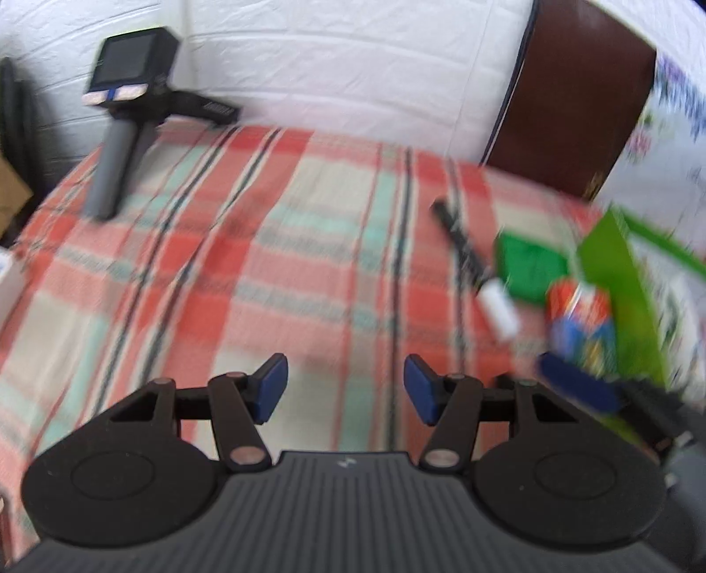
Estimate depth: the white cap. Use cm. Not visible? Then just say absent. Depth: 20.9 centimeters.
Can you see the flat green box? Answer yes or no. yes
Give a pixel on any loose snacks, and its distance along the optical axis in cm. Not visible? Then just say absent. absent
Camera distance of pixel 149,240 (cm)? 22.4 centimeters or so.
